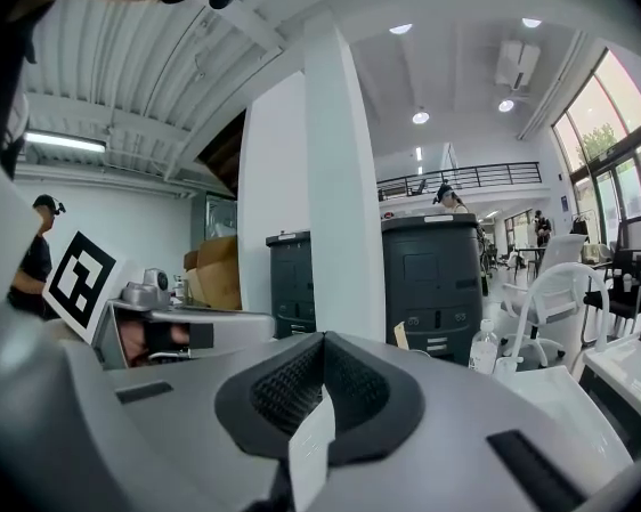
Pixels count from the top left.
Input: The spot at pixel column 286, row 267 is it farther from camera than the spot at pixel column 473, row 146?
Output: Nope
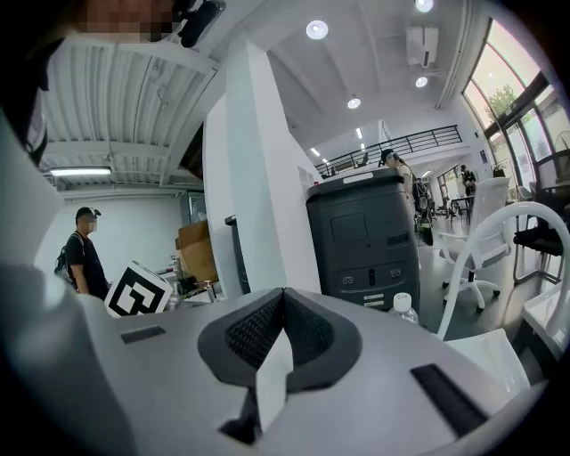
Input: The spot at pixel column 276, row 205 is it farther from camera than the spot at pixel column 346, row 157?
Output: Nope
